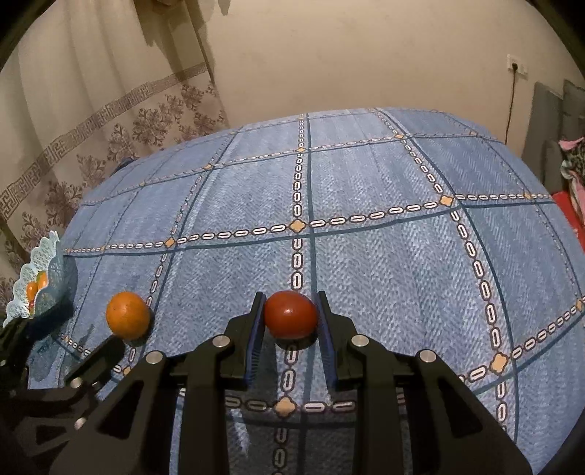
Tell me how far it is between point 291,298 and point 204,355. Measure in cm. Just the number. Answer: 5.3
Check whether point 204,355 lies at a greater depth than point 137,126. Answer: No.
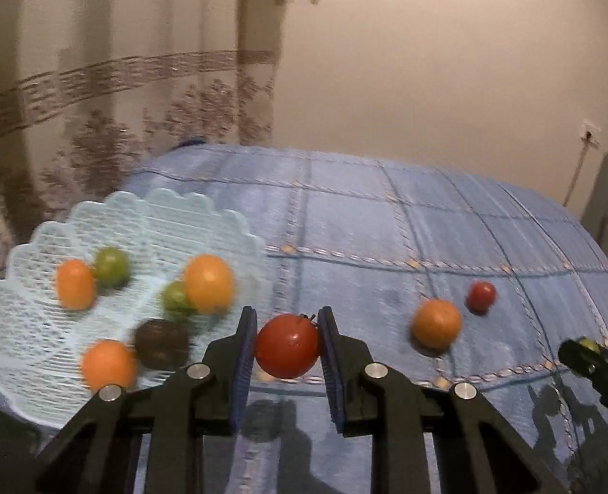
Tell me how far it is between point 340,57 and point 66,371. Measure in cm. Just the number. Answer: 113.8
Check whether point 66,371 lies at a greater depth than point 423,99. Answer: No.
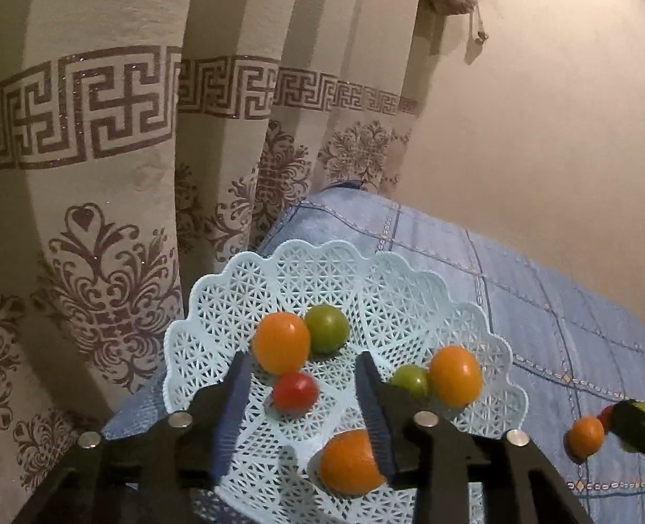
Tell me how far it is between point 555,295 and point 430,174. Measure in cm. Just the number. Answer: 76.8
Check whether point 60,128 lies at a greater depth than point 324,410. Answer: No.
